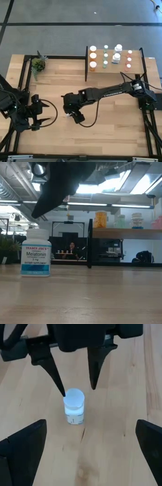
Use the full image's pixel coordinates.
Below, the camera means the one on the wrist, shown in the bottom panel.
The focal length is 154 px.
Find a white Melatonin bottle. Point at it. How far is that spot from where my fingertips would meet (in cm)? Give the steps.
Where the fingertips would meet: at (90, 428), depth ≈ 11.0 cm
White Melatonin bottle: at (74, 406), depth ≈ 27.8 cm
Ahead = object depth - fingertip depth = 27.8 - 11.0 = 16.8 cm
Right of the fingertips ≈ -1.3 cm
Down from the fingertips ≈ -1.1 cm
Straight-line distance = sqrt(ahead^2 + right^2 + down^2) = sqrt(16.8^2 + (-1.3)^2 + (-1.1)^2) = 16.9 cm
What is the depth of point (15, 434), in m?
0.082
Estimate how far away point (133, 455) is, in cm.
31.0
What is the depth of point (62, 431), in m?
0.341
